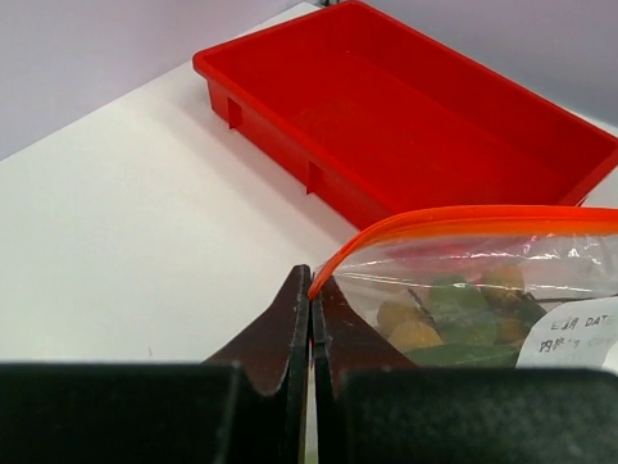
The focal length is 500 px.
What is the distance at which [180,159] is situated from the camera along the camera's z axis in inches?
22.95

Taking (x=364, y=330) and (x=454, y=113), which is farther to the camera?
(x=454, y=113)

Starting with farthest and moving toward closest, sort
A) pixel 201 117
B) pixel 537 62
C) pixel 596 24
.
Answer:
pixel 537 62
pixel 596 24
pixel 201 117

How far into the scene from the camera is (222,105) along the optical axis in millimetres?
602

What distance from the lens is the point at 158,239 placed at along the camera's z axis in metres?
0.505

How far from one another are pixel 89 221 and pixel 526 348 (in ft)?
1.471

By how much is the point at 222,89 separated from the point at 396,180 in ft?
0.741

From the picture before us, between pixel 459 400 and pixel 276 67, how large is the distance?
0.692 meters

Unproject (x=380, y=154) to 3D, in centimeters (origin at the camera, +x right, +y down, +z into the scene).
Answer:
(8.8, -9.6, 61.1)

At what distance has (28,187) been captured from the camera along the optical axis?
1.767ft

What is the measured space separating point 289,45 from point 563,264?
56.8 cm

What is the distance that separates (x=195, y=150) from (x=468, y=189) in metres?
0.326

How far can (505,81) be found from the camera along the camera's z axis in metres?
0.600

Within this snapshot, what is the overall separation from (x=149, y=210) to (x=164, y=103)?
0.193 metres

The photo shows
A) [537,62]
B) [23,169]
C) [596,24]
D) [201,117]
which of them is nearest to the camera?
[23,169]

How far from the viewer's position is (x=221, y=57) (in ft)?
2.002

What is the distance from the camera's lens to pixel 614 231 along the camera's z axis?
0.201 meters

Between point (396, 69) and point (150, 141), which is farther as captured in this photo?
point (396, 69)

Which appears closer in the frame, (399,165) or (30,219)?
(30,219)

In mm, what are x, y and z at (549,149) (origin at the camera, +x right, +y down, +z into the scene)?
(292, -101, 594)

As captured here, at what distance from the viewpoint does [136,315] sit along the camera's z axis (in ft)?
1.467

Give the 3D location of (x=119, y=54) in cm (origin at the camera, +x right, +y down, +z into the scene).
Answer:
(-23.6, -22.2, 61.9)

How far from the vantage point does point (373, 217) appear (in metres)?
0.486
